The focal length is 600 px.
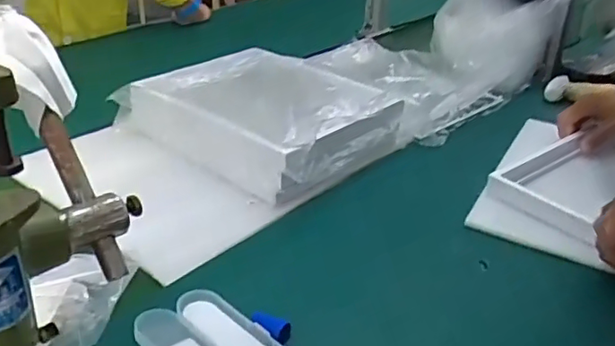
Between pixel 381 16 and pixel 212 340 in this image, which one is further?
pixel 381 16

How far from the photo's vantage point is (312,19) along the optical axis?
4.671ft

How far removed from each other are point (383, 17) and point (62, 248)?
43.90 inches

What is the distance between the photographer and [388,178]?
32.74 inches

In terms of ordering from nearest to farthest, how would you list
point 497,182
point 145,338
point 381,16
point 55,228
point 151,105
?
point 55,228 → point 145,338 → point 497,182 → point 151,105 → point 381,16

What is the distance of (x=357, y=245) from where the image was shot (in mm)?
680

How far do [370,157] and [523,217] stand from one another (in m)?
0.218

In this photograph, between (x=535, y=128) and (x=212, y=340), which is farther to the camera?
(x=535, y=128)

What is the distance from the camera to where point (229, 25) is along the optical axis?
1.400 metres

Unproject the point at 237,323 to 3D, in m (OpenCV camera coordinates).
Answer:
(-0.066, 0.142, 0.563)

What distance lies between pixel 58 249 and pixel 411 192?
1.711 feet

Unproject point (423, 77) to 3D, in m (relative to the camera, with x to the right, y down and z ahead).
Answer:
(0.200, -0.164, 1.027)

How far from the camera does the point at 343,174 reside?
79.1cm

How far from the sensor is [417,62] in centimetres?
108.7

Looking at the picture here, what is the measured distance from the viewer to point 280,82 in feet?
2.869

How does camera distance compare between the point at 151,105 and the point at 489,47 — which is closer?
the point at 151,105

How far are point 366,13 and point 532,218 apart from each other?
0.809 metres

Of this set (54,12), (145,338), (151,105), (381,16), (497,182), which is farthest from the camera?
(381,16)

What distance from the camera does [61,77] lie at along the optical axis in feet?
1.287

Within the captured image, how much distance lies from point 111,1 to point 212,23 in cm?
23.3

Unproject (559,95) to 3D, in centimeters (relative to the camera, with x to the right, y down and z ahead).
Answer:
(43.7, -13.4, 103.3)

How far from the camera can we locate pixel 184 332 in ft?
1.780

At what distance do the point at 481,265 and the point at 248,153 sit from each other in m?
0.312
